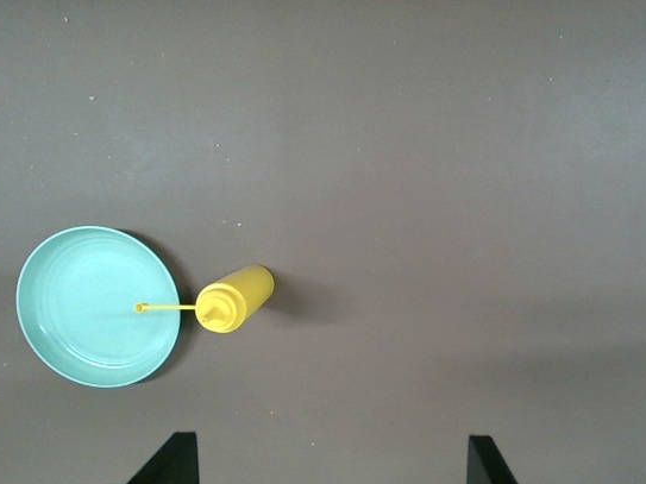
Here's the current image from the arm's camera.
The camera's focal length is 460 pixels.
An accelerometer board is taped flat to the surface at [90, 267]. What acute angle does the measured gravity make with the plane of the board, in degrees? 88 degrees
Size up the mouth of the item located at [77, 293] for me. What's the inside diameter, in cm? 18.5 centimetres
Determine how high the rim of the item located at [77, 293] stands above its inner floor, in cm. 1.7 centimetres
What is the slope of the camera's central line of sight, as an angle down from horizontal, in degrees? 82 degrees
